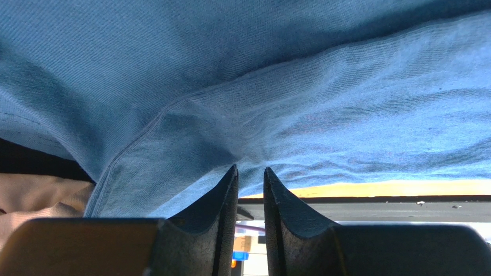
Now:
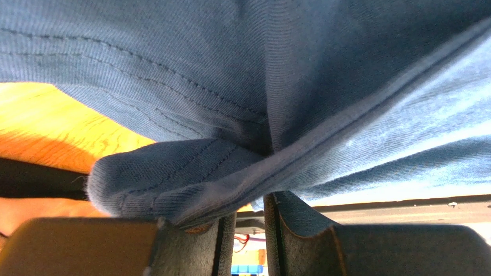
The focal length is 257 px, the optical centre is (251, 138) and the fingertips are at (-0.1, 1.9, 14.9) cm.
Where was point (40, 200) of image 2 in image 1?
[29, 176]
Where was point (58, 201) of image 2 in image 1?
[46, 178]
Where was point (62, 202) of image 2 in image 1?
[50, 179]
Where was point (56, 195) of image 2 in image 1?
[44, 172]
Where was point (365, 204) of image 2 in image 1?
[341, 198]
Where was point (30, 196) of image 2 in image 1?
[20, 172]
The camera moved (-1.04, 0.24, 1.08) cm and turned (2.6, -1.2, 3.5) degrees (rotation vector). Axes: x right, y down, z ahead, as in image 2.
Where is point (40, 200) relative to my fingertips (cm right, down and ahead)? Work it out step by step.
Match in image 1: (29, 176)
Lens distortion: small
Corrected for the turn = (29, 176) rotated by (-2.6, 1.2, -3.5) degrees = (39, 200)
Disparity in x = 39 − 40 = -1 px, too small to triangulate
Depth ≈ 14.2 cm
Right of the camera = (x − centre x) × depth ÷ focal length = (40 − 251) × 14.2 ÷ 257 = -11.7 cm
Down from the camera = (y − centre y) × depth ÷ focal length = (200 − 138) × 14.2 ÷ 257 = 3.4 cm
From the fingertips = (right, down, depth) − fingertips = (-11.7, 3.4, 14.2) − (-0.1, 1.9, 14.9) = (-11.6, 1.5, -0.7) cm
Between the fingers? no
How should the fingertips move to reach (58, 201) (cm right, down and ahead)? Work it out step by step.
Match in image 1: (46, 178)
Lens distortion: small
Corrected for the turn = (46, 178) rotated by (-2.6, 1.2, -3.5) degrees = (56, 202)
Disparity in x = 56 − 58 = -2 px, too small to triangulate
Depth ≈ 14.5 cm
Right of the camera ≈ -11.1 cm
Down from the camera ≈ 3.6 cm
From the fingertips = (right, down, depth) − fingertips = (-11.1, 3.6, 14.5) − (-0.1, 1.9, 14.9) = (-11.0, 1.7, -0.4) cm
Between the fingers? no
